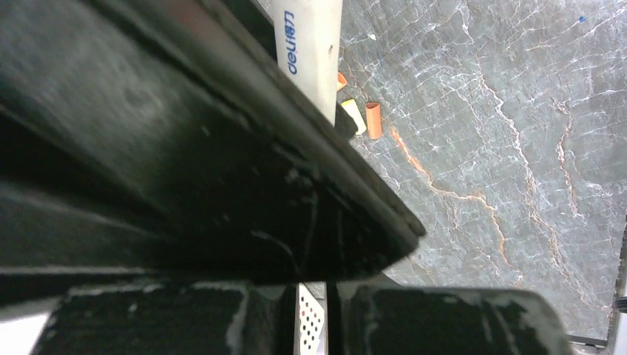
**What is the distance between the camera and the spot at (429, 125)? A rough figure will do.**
about 27 centimetres

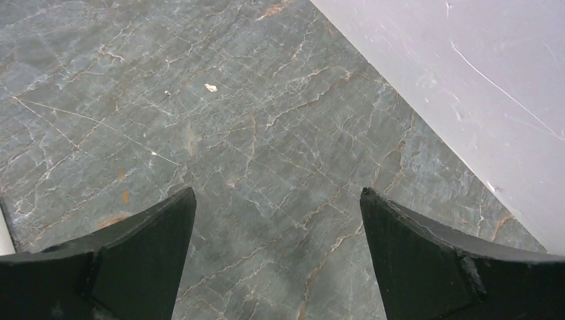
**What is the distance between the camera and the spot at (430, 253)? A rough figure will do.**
about 8 centimetres

